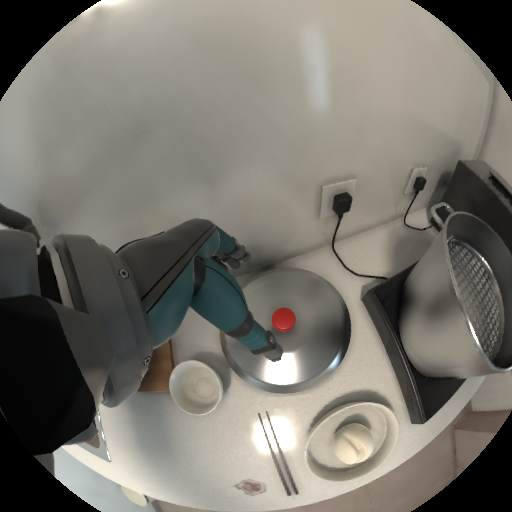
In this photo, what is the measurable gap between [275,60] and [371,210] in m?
0.407

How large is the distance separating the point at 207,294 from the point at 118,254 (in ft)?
0.153

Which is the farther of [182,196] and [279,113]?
[182,196]

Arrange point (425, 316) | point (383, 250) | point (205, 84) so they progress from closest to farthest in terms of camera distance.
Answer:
1. point (205, 84)
2. point (425, 316)
3. point (383, 250)

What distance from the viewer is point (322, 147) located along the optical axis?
23.9 centimetres

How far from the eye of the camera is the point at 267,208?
0.313 m

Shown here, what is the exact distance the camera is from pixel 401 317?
9.48 inches

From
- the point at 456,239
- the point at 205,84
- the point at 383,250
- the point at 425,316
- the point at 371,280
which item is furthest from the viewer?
the point at 383,250

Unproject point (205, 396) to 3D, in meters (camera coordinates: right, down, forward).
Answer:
(-0.106, 0.296, 0.289)

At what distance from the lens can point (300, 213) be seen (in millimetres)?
344

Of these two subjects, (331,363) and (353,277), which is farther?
(353,277)

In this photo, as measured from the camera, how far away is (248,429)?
0.792 ft

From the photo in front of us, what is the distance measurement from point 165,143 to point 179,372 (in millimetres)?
406

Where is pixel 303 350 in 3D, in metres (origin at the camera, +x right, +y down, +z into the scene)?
(0.087, 0.174, 0.293)

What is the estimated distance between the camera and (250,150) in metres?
0.221

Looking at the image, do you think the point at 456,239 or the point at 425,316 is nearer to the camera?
the point at 425,316

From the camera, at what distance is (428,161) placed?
290mm

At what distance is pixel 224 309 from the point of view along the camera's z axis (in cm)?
9.2

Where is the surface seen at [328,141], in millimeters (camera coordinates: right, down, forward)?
(116, -182, 231)

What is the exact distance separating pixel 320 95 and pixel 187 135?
0.190m

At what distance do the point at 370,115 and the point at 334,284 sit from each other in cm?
36.5

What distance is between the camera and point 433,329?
14.8 centimetres

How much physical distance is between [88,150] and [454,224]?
1.978 ft
